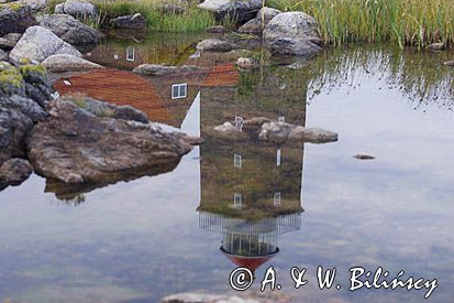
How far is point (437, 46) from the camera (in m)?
12.12
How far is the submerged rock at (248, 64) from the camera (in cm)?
1089.1
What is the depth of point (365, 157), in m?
6.61
